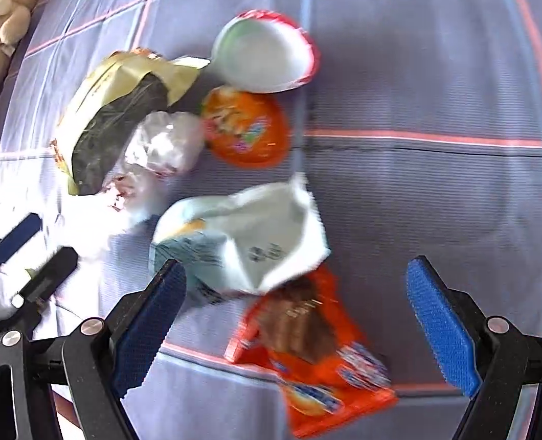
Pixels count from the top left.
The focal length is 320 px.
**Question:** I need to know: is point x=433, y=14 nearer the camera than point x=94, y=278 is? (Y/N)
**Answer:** Y

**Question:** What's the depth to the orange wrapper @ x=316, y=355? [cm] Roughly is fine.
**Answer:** 14

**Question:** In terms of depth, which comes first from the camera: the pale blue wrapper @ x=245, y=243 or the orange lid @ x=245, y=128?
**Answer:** pale blue wrapper

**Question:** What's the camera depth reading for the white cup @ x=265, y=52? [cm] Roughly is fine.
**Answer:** 18

